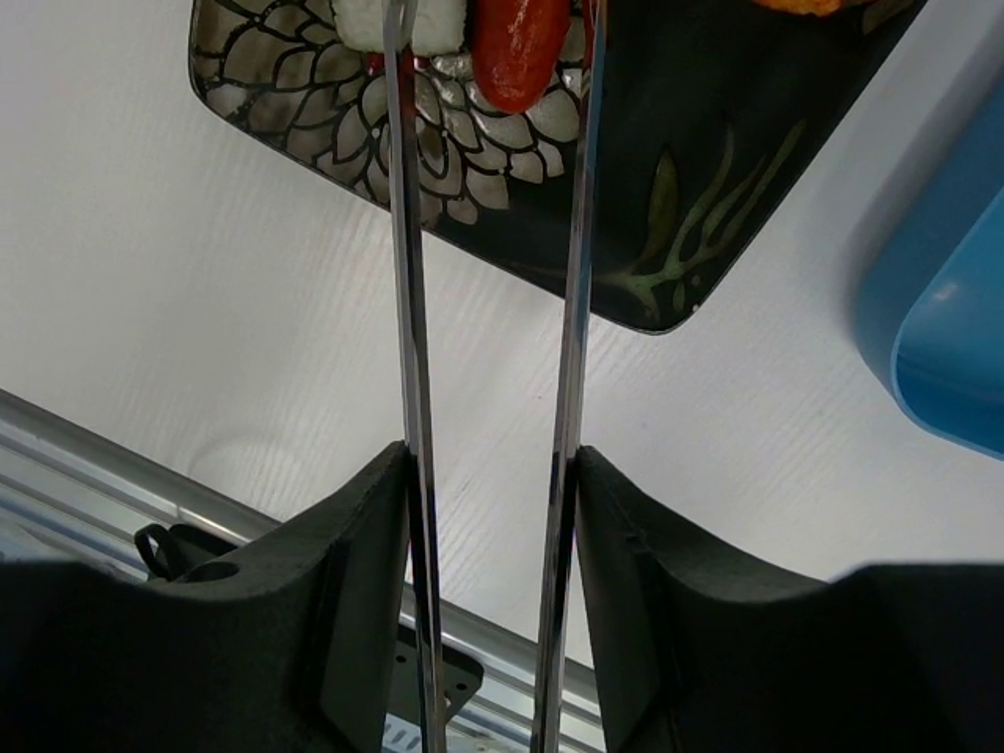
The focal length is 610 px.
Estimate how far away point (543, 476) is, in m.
0.29
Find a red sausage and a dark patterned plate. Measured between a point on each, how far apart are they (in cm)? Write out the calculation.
Red sausage: pixel (518, 32), depth ≈ 17.8 cm
Dark patterned plate: pixel (730, 90), depth ≈ 19.4 cm
Gap across the image ≈ 6.9 cm
Depth gap = 19.4 − 17.8 = 1.6 cm
Distance = √(gap across the image² + depth gap²) = √(6.9² + 1.6²) = 7.1 cm
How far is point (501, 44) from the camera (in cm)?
18.0
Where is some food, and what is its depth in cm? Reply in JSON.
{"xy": [436, 35], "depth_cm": 18.1}
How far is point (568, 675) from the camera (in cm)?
36.0
